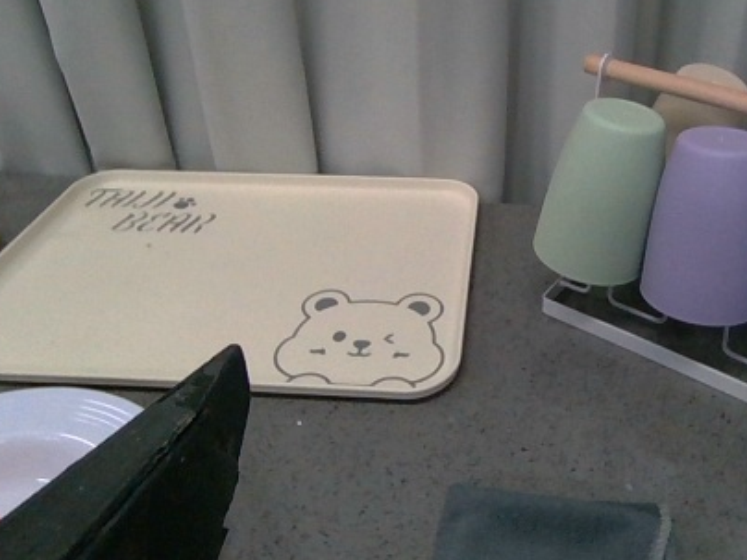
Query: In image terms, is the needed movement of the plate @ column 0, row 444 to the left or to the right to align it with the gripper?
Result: Right
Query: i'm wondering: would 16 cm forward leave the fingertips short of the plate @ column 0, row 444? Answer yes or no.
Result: Yes
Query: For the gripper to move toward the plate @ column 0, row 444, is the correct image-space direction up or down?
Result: Down
